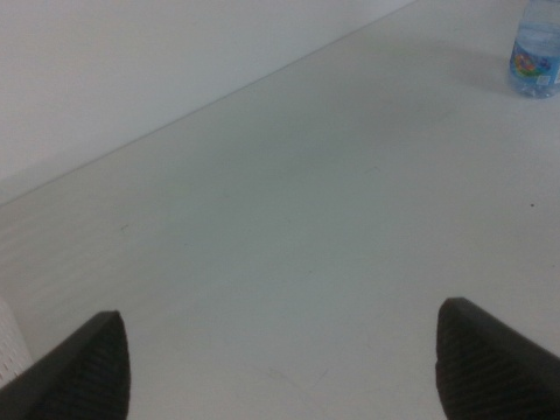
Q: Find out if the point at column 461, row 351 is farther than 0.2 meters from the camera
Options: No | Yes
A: No
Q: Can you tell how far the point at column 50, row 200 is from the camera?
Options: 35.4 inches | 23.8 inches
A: 23.8 inches
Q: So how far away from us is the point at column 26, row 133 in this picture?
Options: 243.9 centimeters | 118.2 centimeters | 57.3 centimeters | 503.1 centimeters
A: 57.3 centimeters
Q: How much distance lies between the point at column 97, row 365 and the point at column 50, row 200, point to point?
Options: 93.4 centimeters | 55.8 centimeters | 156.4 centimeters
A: 55.8 centimeters
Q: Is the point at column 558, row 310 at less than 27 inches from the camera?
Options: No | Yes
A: Yes
